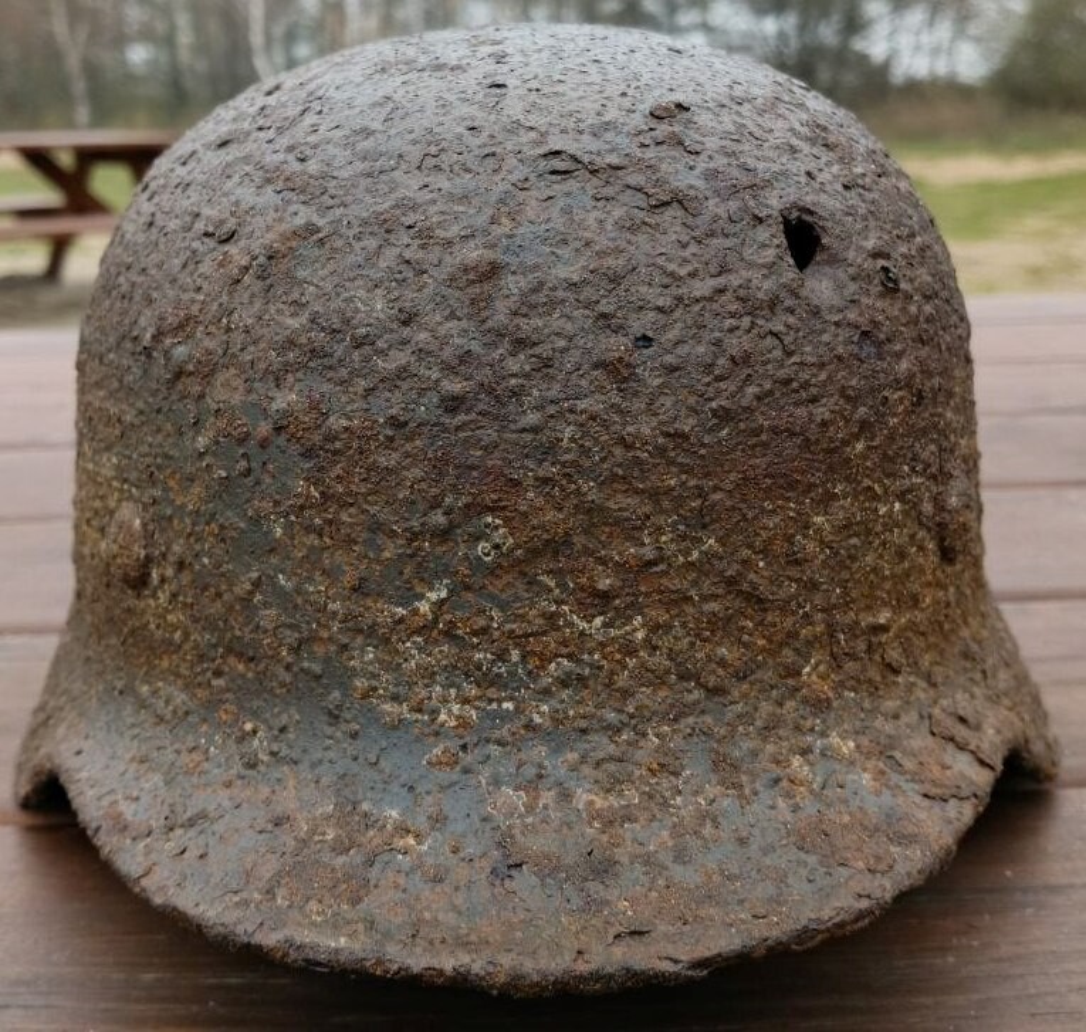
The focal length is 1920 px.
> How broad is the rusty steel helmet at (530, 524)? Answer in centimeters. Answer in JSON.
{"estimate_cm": 20.0}
